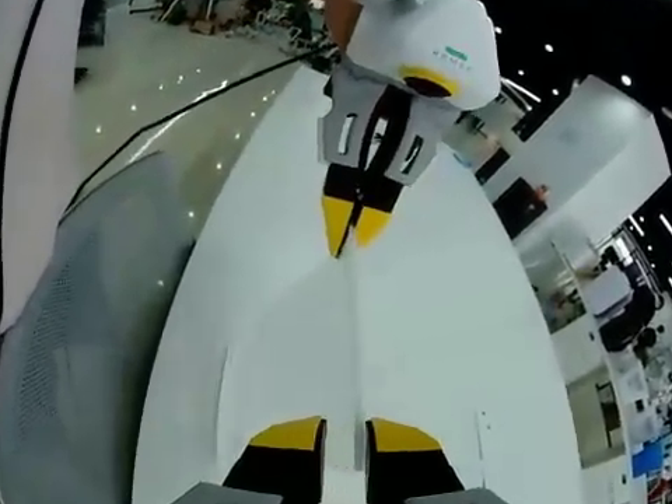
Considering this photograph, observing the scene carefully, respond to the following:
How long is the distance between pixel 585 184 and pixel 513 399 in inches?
96.21

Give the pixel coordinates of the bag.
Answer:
(349, 338)

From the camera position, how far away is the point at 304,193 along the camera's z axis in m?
0.642

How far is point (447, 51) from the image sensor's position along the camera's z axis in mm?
96

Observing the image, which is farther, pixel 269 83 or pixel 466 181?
pixel 269 83

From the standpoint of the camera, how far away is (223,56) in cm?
346.1

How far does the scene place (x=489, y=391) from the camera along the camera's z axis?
543mm

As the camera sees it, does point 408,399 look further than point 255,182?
No

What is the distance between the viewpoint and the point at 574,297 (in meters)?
2.830

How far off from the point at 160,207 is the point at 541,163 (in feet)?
10.814

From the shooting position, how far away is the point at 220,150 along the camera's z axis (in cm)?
217.4

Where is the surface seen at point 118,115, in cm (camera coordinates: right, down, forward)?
(-183.4, -120.2, 180.3)

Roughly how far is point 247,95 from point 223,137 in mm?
1104

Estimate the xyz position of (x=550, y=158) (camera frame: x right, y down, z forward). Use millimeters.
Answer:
(2184, -1014, 2345)

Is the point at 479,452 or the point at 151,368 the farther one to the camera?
the point at 479,452

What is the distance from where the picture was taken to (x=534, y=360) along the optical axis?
0.729 meters

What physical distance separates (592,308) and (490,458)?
218.9 cm

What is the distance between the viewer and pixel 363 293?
21.26 inches
